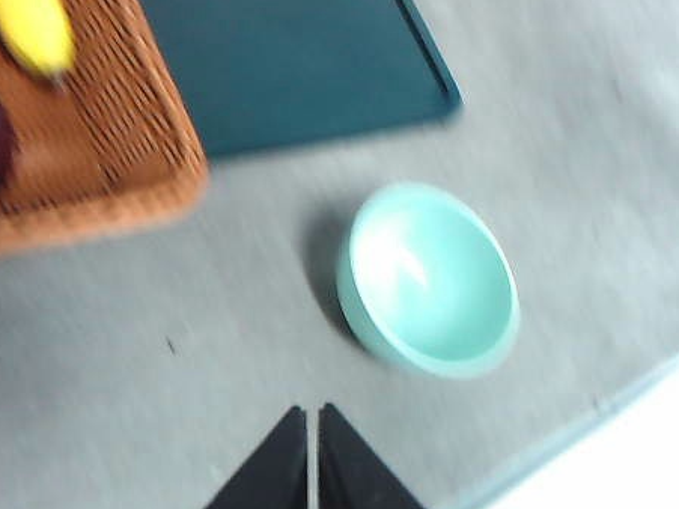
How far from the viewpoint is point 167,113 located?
0.36 meters

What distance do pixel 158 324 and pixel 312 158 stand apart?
16.8 cm

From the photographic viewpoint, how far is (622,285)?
0.59 m

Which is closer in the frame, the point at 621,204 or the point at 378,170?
the point at 378,170

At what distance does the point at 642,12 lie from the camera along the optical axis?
807 millimetres

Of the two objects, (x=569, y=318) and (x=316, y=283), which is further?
(x=569, y=318)

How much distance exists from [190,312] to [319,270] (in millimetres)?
95

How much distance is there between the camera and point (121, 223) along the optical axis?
324 millimetres

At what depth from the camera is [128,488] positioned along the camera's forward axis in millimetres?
336

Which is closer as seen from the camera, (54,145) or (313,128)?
(54,145)

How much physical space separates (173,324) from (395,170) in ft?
0.71

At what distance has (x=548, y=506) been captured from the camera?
45.6cm

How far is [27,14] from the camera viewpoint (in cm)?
35.8

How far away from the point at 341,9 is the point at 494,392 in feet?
1.05

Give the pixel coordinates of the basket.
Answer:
(122, 185)

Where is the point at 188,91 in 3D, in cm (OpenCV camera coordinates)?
(-9.9, -10.7, 44.7)

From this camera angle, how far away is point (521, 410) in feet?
1.57

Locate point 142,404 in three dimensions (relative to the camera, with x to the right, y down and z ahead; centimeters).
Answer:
(-10.4, 7.9, 35.5)
